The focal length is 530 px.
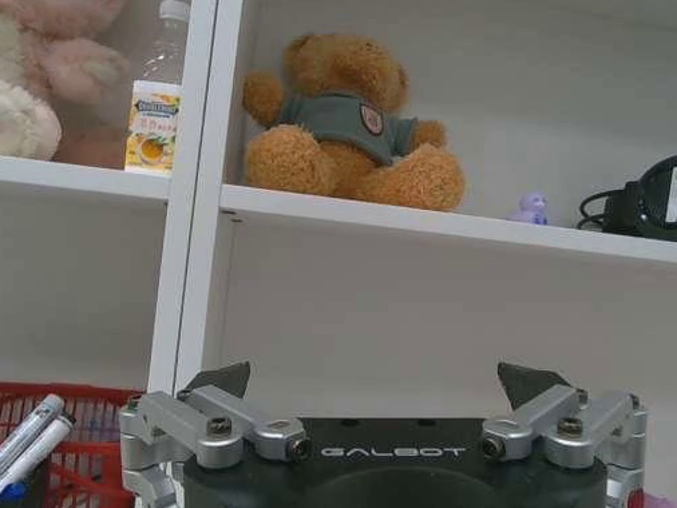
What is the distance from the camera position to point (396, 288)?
2.211 feet

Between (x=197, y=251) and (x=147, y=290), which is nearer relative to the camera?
(x=197, y=251)

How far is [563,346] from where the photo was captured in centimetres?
71.0

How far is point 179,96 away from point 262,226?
0.853 feet

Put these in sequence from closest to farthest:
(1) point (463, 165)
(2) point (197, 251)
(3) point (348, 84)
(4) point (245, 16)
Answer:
1. (2) point (197, 251)
2. (4) point (245, 16)
3. (3) point (348, 84)
4. (1) point (463, 165)

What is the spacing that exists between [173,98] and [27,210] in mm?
294

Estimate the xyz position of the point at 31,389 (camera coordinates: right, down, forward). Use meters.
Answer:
(-0.348, 0.154, 0.599)

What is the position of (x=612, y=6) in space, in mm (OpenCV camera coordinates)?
(361, -328, 676)

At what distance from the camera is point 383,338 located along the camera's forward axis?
67.3 centimetres

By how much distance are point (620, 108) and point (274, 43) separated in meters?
0.48

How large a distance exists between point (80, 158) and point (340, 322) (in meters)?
0.35

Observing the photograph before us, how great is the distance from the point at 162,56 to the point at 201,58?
0.11 metres

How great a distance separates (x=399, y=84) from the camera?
0.61 meters

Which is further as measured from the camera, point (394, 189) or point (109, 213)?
point (109, 213)

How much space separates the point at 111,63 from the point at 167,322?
0.27 metres

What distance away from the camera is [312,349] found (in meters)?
0.66

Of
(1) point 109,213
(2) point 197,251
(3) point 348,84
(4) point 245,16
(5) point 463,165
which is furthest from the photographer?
(5) point 463,165

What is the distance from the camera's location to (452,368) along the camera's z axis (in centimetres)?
68.7

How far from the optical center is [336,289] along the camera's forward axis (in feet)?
2.17

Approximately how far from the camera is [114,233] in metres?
0.62

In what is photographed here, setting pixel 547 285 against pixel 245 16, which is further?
pixel 547 285

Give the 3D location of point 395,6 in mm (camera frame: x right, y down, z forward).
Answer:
(73, -318, 666)

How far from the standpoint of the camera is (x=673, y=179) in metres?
0.52
